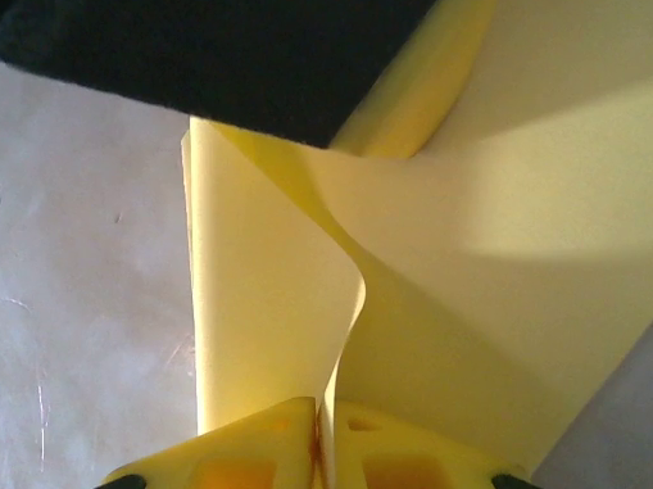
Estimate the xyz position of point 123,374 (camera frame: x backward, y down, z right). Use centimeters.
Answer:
(-11.7, 3.0, -4.7)

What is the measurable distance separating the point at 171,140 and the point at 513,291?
8.4 centimetres

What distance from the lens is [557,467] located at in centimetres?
8.3

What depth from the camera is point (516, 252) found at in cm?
8.9

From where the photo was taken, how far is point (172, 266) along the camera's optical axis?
116 mm

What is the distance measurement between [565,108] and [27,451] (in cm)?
14.4

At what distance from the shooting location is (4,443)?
0.422ft

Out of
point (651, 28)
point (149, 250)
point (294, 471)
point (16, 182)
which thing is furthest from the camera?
point (16, 182)

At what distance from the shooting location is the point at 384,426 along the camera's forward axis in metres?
0.078

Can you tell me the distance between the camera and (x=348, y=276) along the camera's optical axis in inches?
3.92

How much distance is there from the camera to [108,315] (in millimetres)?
121

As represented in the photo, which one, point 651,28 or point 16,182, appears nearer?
point 651,28

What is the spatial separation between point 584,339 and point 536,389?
0.45 inches

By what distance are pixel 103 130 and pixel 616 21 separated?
0.386 ft

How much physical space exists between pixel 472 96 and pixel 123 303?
0.297ft

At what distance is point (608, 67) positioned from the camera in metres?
0.087

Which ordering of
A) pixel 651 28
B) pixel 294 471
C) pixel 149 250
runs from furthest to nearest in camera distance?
pixel 149 250 > pixel 651 28 > pixel 294 471

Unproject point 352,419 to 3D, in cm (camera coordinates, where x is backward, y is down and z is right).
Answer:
(-8.2, 2.8, 0.4)

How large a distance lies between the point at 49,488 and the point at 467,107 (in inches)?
5.08

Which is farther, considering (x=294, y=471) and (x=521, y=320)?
(x=521, y=320)

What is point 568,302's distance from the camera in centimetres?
8.5

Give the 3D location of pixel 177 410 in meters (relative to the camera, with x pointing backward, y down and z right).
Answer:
(-0.111, 0.036, -0.033)
